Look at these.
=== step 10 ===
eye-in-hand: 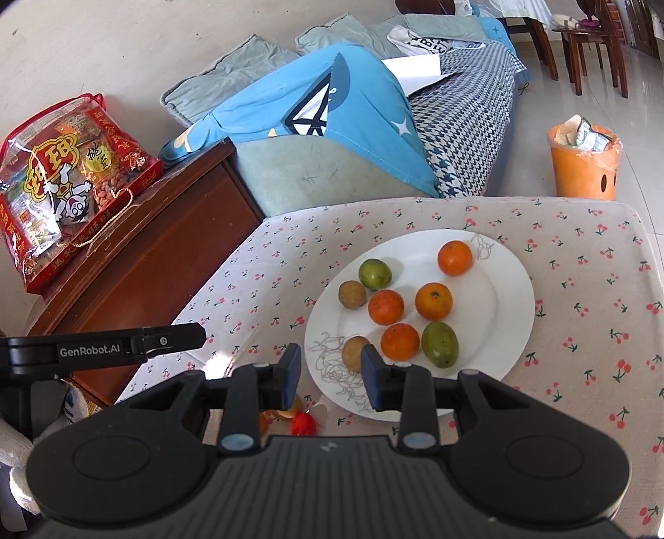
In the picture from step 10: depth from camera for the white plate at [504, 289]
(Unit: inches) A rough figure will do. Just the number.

9

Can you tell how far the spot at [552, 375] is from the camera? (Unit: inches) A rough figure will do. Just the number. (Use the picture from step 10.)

7

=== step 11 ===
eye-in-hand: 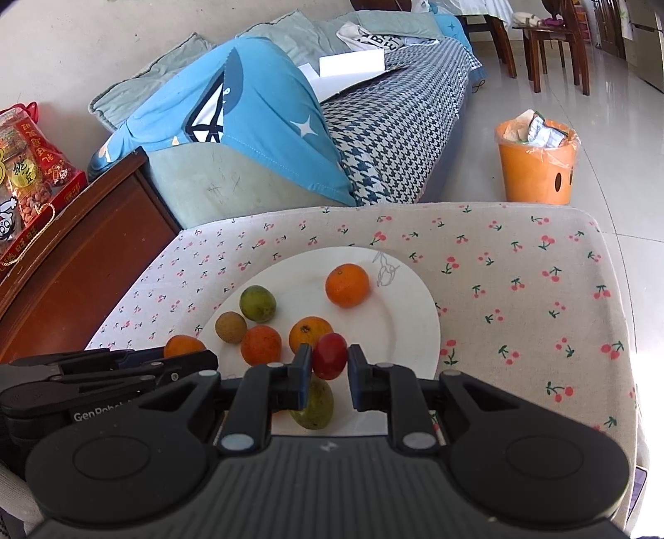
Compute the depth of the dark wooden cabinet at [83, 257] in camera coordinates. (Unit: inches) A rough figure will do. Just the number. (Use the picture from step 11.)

14

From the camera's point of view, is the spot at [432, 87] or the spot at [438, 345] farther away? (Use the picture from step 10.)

spot at [432, 87]

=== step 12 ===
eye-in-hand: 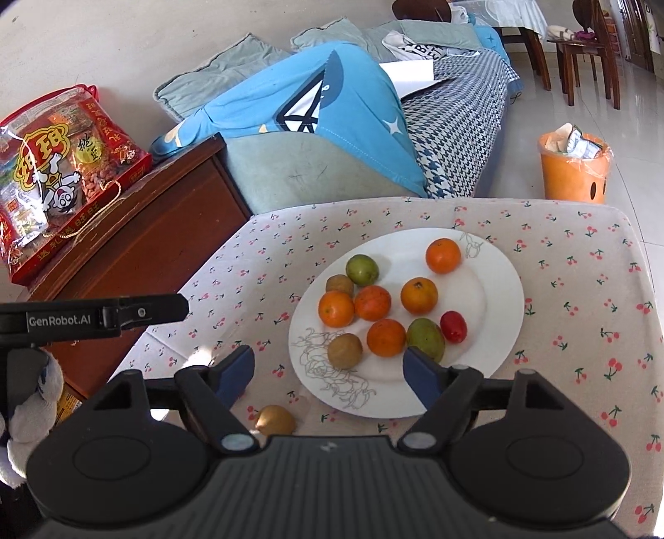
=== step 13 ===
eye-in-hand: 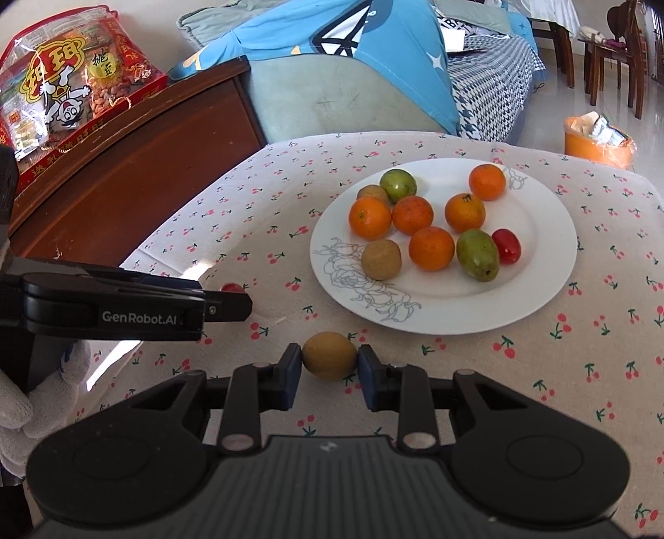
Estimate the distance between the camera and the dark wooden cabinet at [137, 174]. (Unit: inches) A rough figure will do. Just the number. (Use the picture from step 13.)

14

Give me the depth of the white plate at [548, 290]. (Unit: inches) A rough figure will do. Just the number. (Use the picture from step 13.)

6

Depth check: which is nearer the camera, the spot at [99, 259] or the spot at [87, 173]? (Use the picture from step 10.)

spot at [99, 259]

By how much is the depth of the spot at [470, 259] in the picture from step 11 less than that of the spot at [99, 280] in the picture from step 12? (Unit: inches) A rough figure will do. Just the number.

5

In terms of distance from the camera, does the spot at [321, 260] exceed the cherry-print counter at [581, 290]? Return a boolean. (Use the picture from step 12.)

True

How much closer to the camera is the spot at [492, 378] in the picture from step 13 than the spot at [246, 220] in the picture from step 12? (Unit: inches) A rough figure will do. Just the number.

17

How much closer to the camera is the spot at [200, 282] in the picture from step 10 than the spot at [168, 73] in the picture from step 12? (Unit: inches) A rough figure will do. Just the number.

8

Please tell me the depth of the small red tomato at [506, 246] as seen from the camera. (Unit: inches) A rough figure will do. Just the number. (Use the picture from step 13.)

7

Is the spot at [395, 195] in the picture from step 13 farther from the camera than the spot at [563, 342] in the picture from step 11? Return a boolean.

True

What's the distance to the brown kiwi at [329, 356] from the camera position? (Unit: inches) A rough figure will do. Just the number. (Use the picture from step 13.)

5

